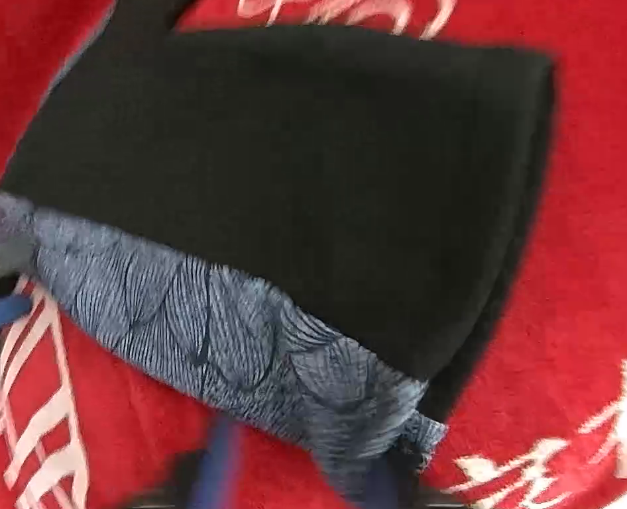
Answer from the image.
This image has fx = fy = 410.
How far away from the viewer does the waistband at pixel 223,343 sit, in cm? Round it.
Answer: It's about 16cm away.
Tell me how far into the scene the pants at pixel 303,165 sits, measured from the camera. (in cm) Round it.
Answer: Depth: 15cm.
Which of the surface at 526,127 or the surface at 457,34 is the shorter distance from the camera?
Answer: The surface at 526,127 is in front.
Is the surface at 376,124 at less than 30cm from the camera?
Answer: Yes.
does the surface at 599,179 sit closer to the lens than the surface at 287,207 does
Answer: Yes.
